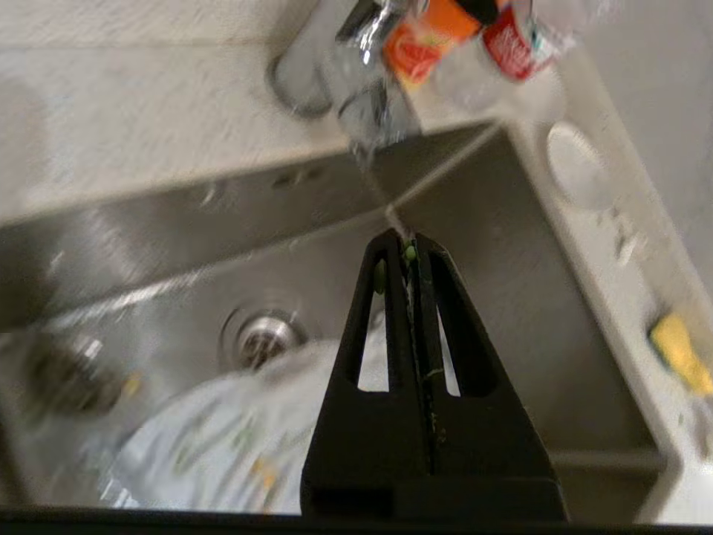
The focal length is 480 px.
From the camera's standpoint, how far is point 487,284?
585 millimetres

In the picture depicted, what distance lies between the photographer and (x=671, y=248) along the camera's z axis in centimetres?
52.1

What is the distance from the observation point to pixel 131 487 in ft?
1.376

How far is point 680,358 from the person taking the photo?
513 millimetres

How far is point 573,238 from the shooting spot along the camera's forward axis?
499 millimetres

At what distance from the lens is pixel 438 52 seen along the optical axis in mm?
349

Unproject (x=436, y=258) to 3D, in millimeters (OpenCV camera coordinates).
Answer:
(20, -2, 120)

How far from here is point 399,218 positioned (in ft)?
2.109

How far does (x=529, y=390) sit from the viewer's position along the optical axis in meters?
0.592

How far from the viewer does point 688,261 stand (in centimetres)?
52.0

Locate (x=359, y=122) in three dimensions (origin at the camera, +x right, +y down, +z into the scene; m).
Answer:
(0.002, -0.088, 0.293)
